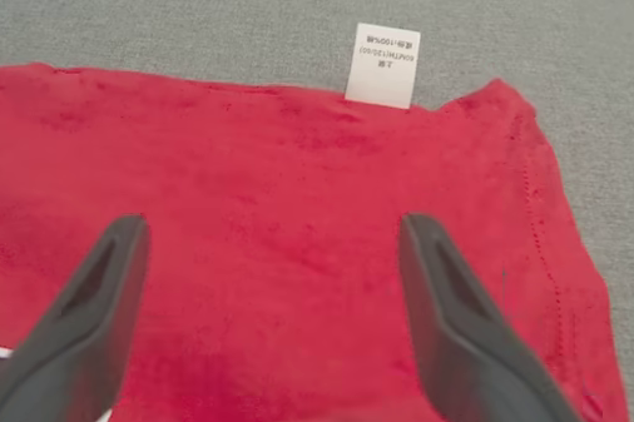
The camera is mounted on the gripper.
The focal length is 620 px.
grip width for the white care label near (x=387, y=45) - 2.5 cm
the white care label near (x=387, y=45) distance from lens - 23.6 cm
